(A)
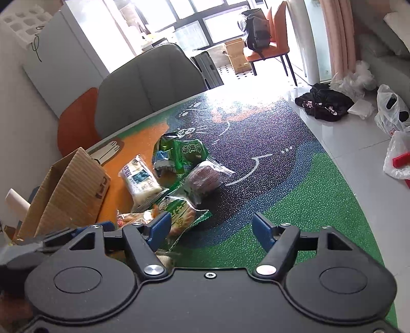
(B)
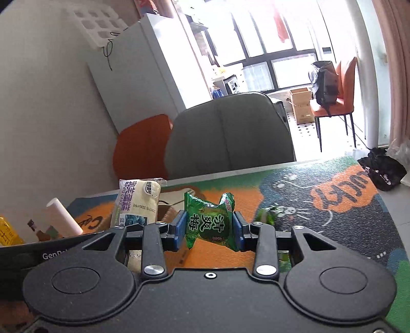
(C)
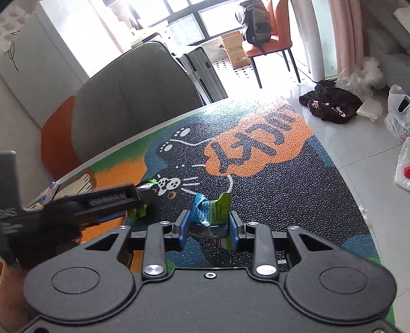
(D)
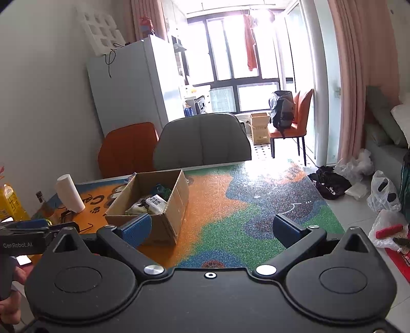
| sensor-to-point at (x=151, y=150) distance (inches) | 43.2 |
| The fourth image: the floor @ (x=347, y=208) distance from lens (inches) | 52.3 |
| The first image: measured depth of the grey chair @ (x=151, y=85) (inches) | 25.5 |
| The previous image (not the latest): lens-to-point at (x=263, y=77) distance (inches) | 71.0 |
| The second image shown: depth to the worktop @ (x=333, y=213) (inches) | 11.3 |
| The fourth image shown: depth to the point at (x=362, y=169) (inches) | 58.0 |
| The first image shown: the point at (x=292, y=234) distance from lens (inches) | 3.3 |
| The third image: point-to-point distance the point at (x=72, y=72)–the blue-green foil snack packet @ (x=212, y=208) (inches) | 37.2 |
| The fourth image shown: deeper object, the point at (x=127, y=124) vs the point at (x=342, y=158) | point at (x=342, y=158) |
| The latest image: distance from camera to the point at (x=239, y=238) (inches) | 16.0 |
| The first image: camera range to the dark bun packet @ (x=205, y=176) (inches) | 9.6 |
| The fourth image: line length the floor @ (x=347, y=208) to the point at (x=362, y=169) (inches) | 19.1 |
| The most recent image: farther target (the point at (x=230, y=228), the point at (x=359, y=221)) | point at (x=359, y=221) |
